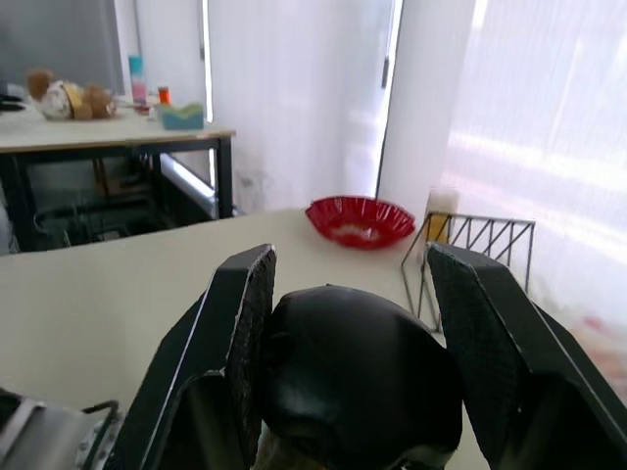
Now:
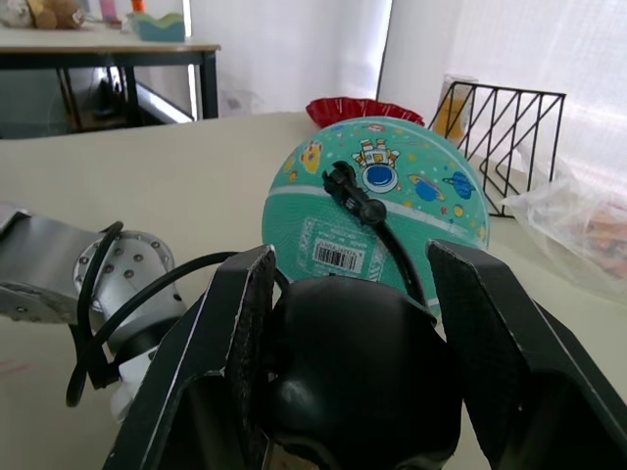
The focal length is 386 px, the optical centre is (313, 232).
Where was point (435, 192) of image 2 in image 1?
hidden
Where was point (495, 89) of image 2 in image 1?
[468, 219]
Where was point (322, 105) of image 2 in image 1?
[322, 207]
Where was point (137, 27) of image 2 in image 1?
[162, 118]
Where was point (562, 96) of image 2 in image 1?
[532, 224]
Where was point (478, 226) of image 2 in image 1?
hidden
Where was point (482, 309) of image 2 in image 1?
on the gripper
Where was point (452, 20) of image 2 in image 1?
[441, 130]
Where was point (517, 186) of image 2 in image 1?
hidden
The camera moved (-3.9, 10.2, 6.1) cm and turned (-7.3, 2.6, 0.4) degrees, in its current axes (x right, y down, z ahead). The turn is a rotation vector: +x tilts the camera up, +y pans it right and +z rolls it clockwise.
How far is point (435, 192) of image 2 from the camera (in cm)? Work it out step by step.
In image 1: hidden, so can't triangulate
Depth: about 24.0 cm
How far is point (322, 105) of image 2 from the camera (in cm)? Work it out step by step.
In image 1: (322, 207)
Lens distortion: small
Corrected for the turn = (322, 207) rotated by (7.3, -2.6, -0.4) degrees = (304, 157)
Shift in y = 157 - 105 = 52 px
Pixels from centre = 157 - 232 = -75 px
Depth = (focal length * move down - pixels from centre * move ahead) / shift = (386 * 10.2 - (-75) * 6.1) / 52 = (3937.2 - (-457.5)) / 52 = 4394.7 / 52 = 84.5 cm
